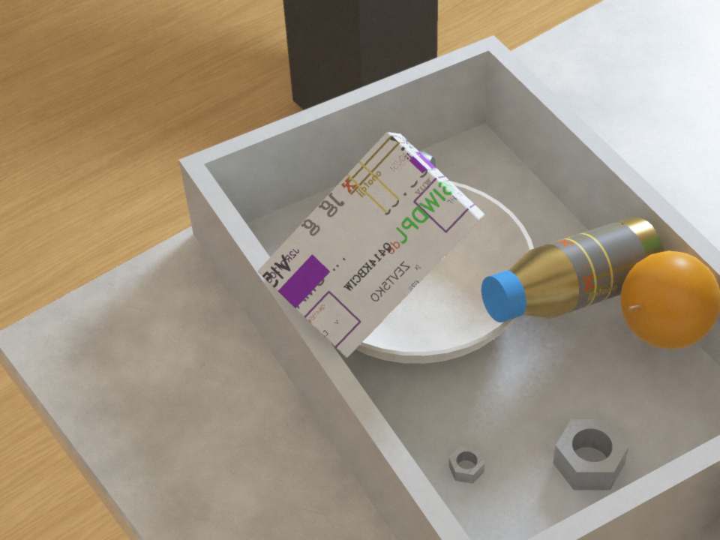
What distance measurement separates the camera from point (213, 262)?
909 millimetres

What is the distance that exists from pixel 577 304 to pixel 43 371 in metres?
0.358

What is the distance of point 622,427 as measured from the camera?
2.632ft

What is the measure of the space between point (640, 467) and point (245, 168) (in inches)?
13.35

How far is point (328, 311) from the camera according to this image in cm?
75.3

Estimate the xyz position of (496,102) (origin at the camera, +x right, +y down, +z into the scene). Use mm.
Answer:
(104, -128, 965)

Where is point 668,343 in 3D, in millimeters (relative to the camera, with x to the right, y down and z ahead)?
(188, 45, 773)

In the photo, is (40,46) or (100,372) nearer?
(100,372)

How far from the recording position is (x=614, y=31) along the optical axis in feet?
3.518

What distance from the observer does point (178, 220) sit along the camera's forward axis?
2.080 metres

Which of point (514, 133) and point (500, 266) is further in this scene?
point (514, 133)

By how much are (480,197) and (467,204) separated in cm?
13.2

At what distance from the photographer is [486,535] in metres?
0.754

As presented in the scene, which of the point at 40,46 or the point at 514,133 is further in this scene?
the point at 40,46

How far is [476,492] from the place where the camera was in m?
0.774

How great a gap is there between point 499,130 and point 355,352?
0.237 metres

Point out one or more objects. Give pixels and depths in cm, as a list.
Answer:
- nut [596, 439]: 78.5 cm
- box [370, 242]: 74.6 cm

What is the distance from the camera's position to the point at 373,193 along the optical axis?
743 millimetres
